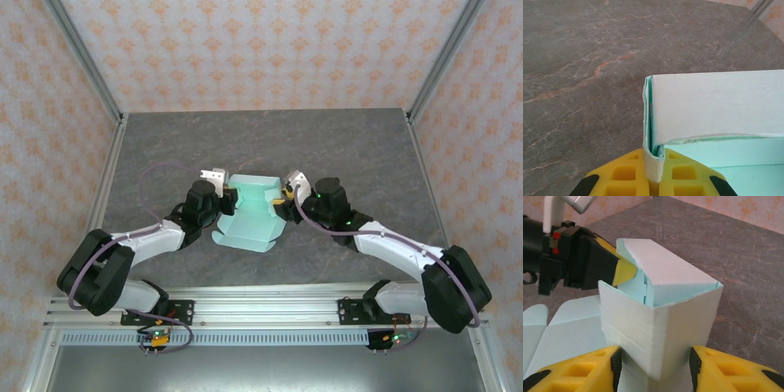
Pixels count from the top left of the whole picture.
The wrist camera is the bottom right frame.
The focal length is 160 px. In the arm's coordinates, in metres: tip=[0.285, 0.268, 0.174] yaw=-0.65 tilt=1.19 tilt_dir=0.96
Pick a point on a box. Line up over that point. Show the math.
Box: at (657, 318)
Going straight down, the gripper lands at: (655, 352)
Gap right in the picture ≈ 0.004 m
Gap up in the picture ≈ 0.001 m
Picture right, in the arm's axes = (cos(yaw), sin(yaw)) = (cos(-0.65), sin(-0.65)) = (0.796, -0.605)
Picture up, in the arm's axes = (-sin(yaw), cos(yaw)) = (0.605, 0.796)
Move = gap right · picture right + gap up · picture up = 0.004 · (0.796, -0.605) + 0.001 · (0.605, 0.796) = (0.004, -0.002) m
New position = tip + move = (0.285, 0.268) + (0.004, -0.002) = (0.289, 0.266) m
Distance to move = √(0.004² + (-0.002)²) = 0.004 m
Lined up to begin with (within 0.02 m)? 0.004 < 0.02, so yes
